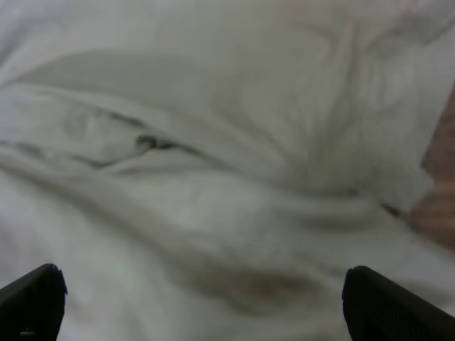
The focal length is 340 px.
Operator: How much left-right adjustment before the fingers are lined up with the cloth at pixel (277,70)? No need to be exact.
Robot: Right by 42 mm.
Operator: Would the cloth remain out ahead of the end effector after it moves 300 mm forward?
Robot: No.
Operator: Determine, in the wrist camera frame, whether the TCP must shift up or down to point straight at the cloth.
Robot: Up.
